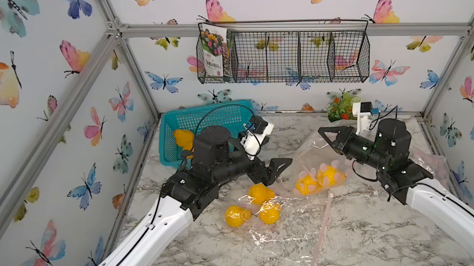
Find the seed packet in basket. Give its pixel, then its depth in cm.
(213, 45), 90.8 cm
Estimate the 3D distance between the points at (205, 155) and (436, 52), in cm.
94.1
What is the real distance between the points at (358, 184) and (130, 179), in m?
0.85
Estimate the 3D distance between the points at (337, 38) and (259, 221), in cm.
66.1
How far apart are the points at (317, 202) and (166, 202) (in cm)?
58.6
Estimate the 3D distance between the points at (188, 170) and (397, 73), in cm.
92.1
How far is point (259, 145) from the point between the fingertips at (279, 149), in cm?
5.3
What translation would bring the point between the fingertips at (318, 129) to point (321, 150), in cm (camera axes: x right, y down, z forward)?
1.2, 5.6, 1.9
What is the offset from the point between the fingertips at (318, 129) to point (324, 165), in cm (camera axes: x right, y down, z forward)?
2.7, 10.0, 5.8
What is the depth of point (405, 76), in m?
1.12
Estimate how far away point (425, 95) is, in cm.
118.4
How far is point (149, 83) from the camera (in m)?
1.14
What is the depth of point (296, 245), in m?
0.88
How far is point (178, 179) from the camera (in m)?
0.53
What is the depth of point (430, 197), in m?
0.54
